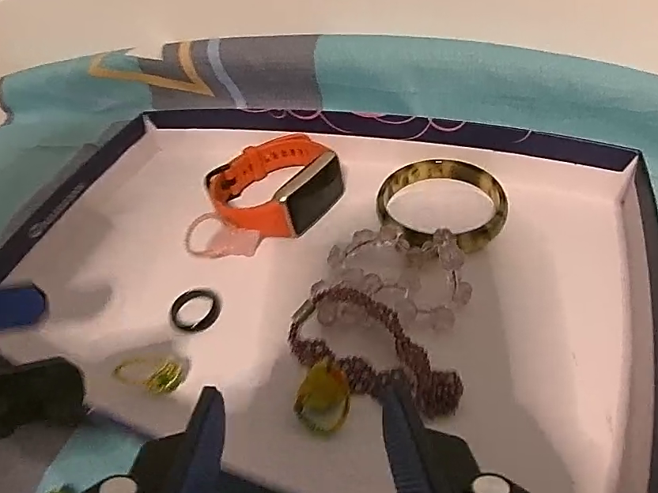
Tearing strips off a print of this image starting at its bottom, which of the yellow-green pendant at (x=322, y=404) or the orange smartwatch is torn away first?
The yellow-green pendant.

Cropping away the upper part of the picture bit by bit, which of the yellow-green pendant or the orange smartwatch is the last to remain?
The yellow-green pendant.

